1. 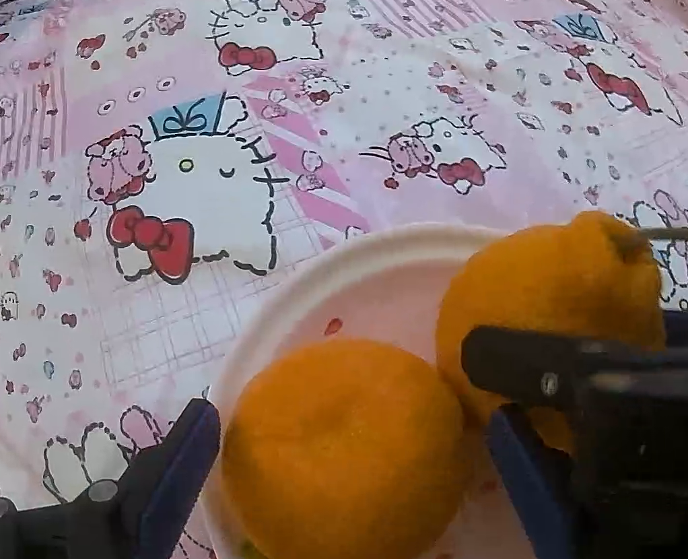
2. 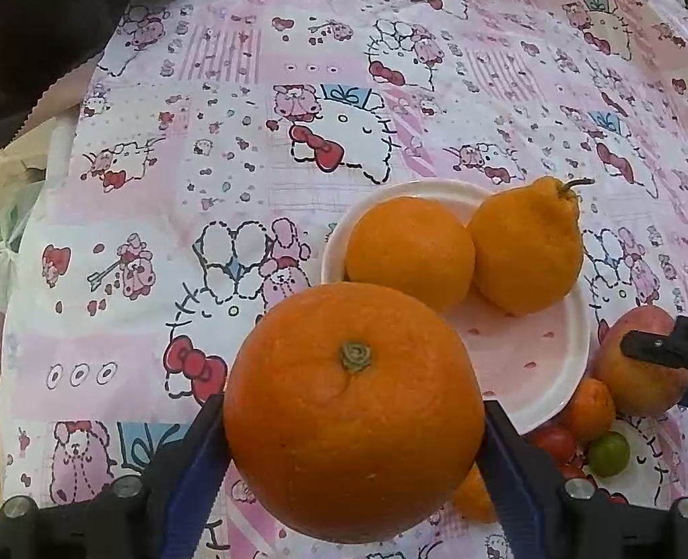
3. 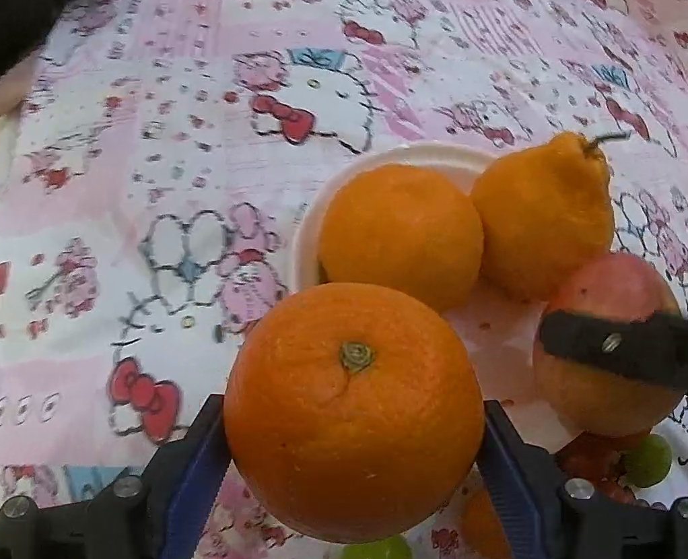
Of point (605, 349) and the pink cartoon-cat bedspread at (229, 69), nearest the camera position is point (605, 349).
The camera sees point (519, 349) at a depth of 22.5 centimeters.
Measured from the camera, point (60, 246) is 21.8 centimeters away.
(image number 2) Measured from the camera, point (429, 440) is 8.3 centimeters away.
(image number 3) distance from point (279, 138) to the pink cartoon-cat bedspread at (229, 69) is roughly 9.7 centimeters
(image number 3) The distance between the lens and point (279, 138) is 27.2 centimeters.
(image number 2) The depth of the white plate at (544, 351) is 27.6 centimeters.
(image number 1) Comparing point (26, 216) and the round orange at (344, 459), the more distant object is point (26, 216).
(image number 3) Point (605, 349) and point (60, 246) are 29.0 centimeters apart.
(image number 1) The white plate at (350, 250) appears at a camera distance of 17.6 centimeters.
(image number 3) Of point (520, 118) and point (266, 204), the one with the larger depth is point (520, 118).
